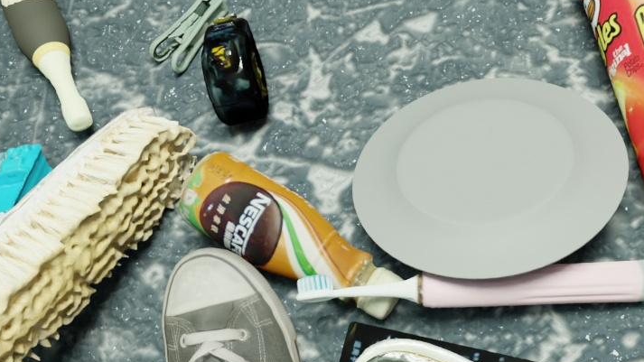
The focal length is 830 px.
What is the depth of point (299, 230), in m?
0.549
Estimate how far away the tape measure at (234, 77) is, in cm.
63.3
